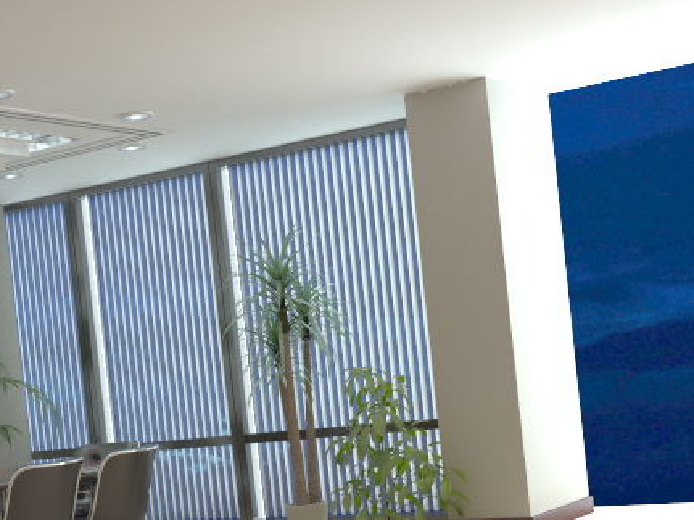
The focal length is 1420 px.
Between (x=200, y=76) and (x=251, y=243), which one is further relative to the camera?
(x=251, y=243)

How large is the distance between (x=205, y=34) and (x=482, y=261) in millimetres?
2900

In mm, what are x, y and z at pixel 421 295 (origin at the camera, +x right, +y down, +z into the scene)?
(559, 278, 10959)

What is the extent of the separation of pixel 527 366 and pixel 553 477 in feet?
2.70

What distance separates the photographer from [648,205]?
35.4 m

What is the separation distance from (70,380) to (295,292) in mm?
2566

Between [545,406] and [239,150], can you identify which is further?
[239,150]

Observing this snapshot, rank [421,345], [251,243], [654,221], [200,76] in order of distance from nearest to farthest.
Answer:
[200,76] < [421,345] < [251,243] < [654,221]

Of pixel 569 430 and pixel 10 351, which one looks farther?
pixel 10 351

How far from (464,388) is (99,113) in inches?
120

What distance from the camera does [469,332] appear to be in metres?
9.66

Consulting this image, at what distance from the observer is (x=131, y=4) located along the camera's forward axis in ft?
22.2

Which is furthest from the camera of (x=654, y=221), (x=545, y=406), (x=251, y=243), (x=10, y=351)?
(x=654, y=221)

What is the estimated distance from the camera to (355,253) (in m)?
11.2

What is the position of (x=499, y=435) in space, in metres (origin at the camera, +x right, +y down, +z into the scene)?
(1.02, 1.18, 9.54)

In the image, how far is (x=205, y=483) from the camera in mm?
11923

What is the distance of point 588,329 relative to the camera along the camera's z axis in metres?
35.4

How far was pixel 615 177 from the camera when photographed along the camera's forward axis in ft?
117

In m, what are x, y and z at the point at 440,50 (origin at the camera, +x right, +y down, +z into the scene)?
(0.54, -1.22, 8.68)

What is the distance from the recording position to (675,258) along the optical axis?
116 ft

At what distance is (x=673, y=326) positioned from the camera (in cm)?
3516

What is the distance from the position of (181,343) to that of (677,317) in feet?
82.0

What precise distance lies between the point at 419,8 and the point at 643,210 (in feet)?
94.1
